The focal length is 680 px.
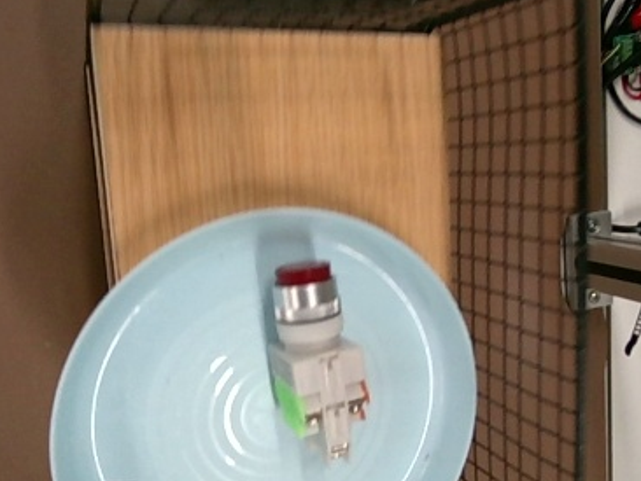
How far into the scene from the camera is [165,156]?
0.918 ft

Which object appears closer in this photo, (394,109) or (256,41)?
(256,41)

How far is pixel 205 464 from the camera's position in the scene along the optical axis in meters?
0.29

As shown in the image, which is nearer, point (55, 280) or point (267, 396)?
point (267, 396)

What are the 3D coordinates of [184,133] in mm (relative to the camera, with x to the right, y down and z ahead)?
(-54, -43, 281)

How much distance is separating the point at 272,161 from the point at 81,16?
7.64 inches

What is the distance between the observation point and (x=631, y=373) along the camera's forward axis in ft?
1.91

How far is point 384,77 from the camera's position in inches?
12.05

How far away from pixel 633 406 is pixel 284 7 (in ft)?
1.64

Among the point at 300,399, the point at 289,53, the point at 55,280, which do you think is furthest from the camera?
the point at 55,280

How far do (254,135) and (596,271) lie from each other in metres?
0.33

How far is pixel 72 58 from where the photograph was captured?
41.4 centimetres

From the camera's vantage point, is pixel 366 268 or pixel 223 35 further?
pixel 366 268

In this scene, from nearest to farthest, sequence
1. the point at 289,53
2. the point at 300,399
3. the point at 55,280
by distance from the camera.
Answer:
the point at 300,399 → the point at 289,53 → the point at 55,280

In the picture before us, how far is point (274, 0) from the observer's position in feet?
0.83

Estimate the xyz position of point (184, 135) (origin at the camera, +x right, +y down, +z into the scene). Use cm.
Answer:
(-5.4, -4.2, 28.1)

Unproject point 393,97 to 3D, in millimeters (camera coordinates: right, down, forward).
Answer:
(33, -65, 308)

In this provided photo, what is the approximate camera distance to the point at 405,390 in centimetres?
32.0

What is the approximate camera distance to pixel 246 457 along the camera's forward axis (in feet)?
0.98

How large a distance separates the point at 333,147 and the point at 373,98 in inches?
1.15

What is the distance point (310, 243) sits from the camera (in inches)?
11.48

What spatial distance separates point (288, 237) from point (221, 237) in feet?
0.09

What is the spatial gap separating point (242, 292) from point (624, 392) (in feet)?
1.44
